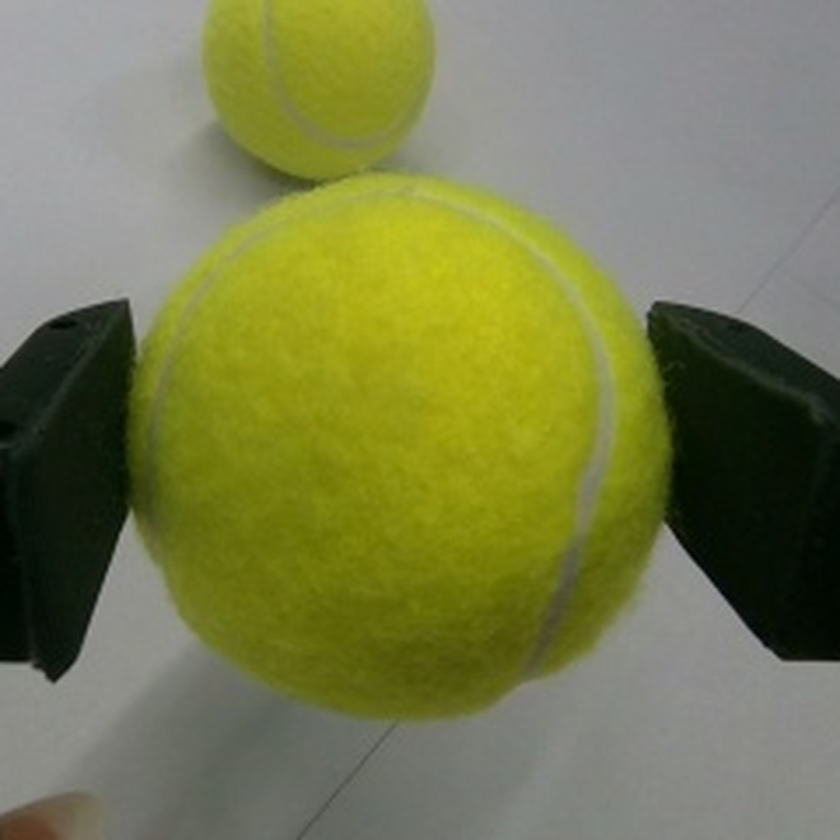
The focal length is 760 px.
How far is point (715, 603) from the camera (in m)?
0.19
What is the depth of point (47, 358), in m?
0.09
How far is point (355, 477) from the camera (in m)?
0.06
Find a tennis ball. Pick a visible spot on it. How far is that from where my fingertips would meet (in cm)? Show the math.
Where the fingertips would meet: pixel (372, 387), depth ≈ 10.8 cm
Tennis ball: pixel (316, 61), depth ≈ 19.4 cm
Forward = object depth - fingertip depth = 19.4 - 10.8 = 8.6 cm
Right of the fingertips ≈ -1.0 cm
Down from the fingertips ≈ -8.7 cm
Straight-line distance = √(forward² + right² + down²) = √(8.6² + (-1.0)² + (-8.7)²) = 12.3 cm
